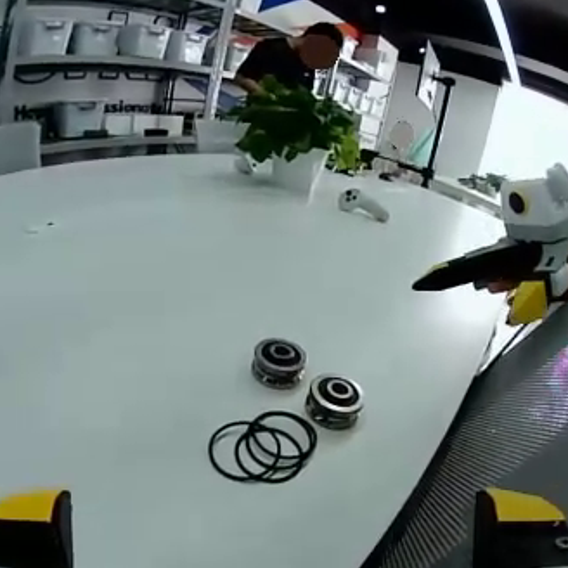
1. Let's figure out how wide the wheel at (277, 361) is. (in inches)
About 1.6 in.
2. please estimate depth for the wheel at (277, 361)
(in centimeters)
About 27.9 cm.
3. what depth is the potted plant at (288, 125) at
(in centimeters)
About 80.4 cm.
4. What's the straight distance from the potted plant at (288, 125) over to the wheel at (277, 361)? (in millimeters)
About 746 mm.
